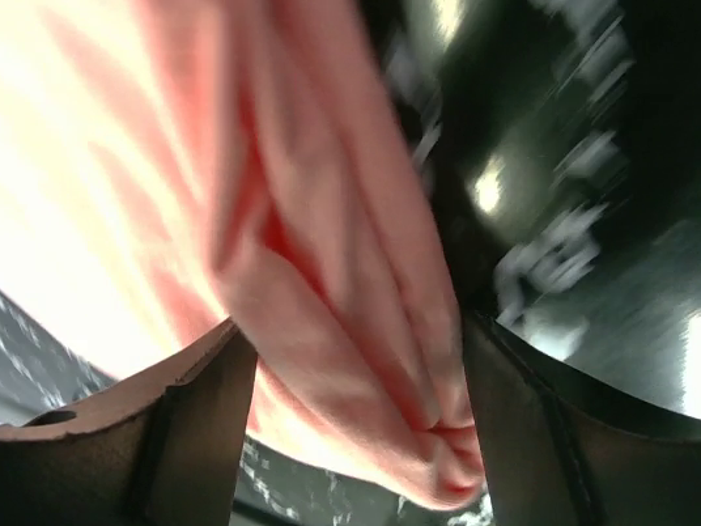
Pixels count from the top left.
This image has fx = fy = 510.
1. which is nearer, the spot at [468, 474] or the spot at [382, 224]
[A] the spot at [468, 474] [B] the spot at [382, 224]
B
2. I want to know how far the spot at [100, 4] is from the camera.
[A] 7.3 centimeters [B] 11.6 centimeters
B
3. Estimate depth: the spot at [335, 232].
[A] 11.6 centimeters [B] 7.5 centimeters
A
